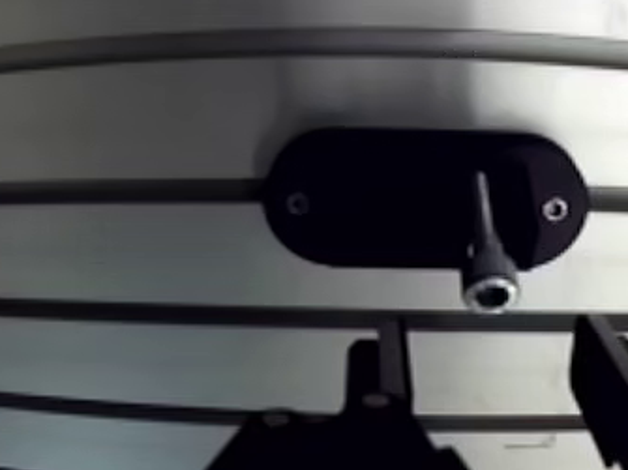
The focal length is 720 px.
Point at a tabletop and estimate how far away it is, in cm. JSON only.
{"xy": [137, 118], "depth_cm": 22.5}
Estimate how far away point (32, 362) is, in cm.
27.8
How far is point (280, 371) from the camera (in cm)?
27.5
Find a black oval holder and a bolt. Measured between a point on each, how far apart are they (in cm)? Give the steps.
Black oval holder: at (362, 197), depth: about 22.4 cm
Bolt: at (488, 266), depth: about 19.2 cm
Difference in the image plane: about 4.0 cm
Depth difference = 22.4 - 19.2 = 3.2 cm
Distance = sqrt(difference in the image plane^2 + depth difference^2) = sqrt(4.0^2 + 3.2^2) = 5.1 cm
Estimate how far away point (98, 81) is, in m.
0.219
